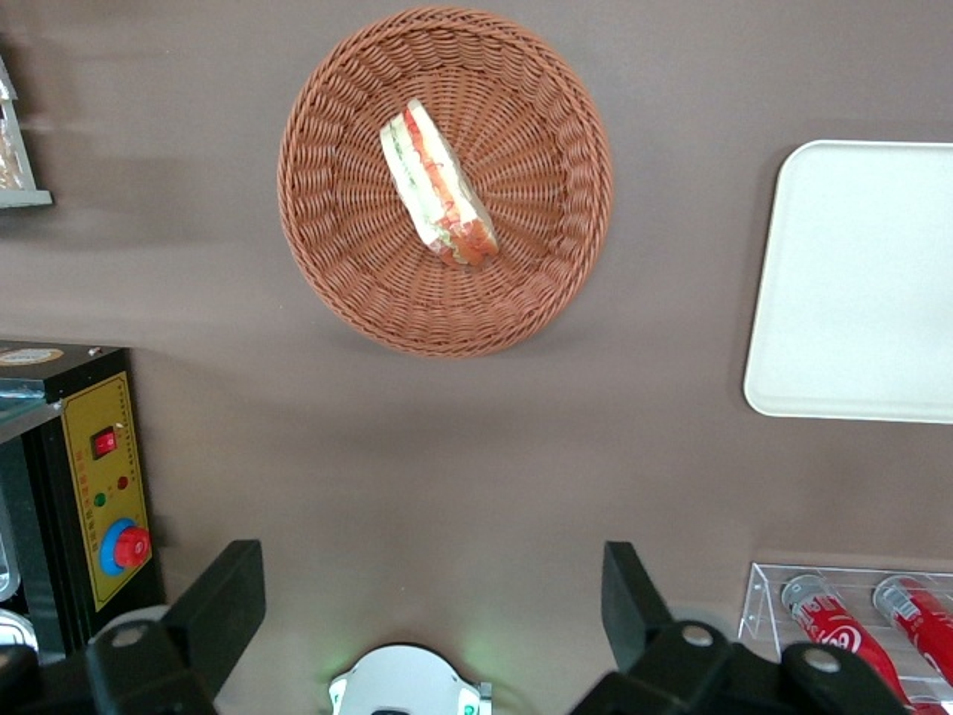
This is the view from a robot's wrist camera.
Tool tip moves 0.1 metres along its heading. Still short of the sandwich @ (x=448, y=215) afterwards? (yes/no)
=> Yes.
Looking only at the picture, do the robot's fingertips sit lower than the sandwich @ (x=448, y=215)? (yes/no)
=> Yes.
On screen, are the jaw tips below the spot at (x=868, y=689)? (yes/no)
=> No.
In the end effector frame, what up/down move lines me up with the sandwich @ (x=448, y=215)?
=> Up by 0.119 metres.
